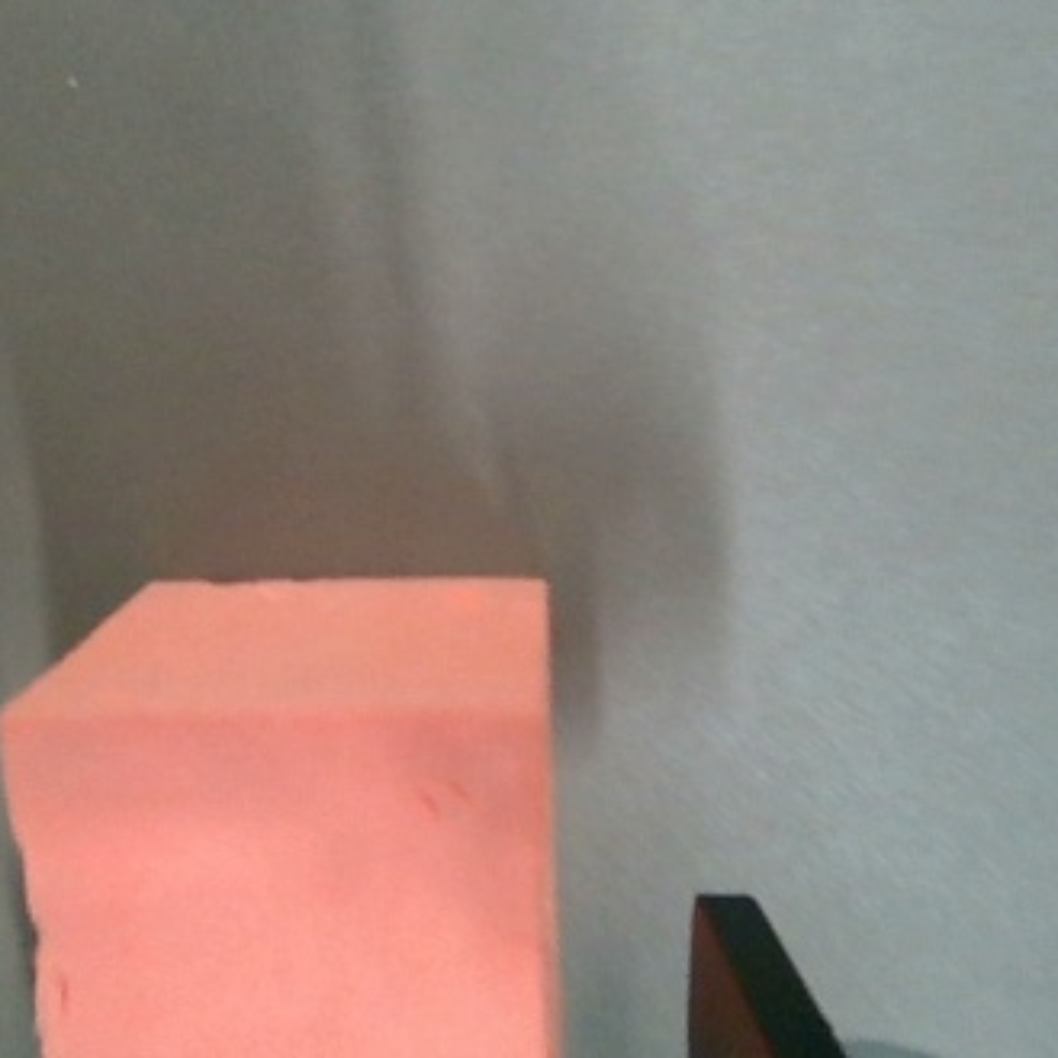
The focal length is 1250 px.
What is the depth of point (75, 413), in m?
0.19
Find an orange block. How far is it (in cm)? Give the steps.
Position in the image: (278, 786)
Edges: (31, 894), (552, 878)
Size in the image = √((552 − 31)² + (894 − 878)²) = 521 px
True size ≈ 5.6 cm
Distance = focal length × true size ÷ size in the image = 1250 × 5.6 ÷ 521 = 13.4 cm
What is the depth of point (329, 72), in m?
0.18
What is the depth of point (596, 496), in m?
0.19
